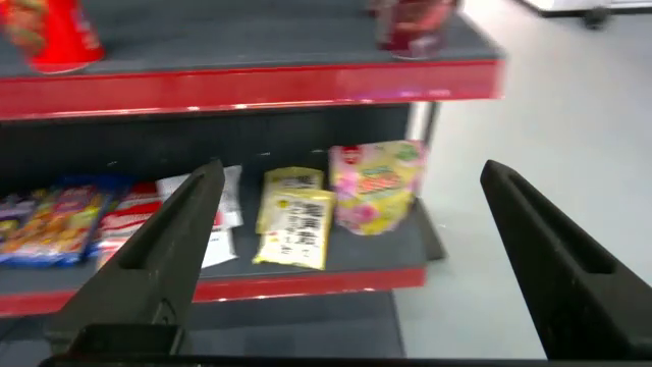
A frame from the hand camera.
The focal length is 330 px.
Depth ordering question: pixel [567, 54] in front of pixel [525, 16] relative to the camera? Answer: yes
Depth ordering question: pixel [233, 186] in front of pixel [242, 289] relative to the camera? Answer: no
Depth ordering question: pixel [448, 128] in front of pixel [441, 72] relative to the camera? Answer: no
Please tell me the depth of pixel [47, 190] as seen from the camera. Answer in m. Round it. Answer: 0.77m
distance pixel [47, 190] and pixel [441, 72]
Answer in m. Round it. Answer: 0.89m
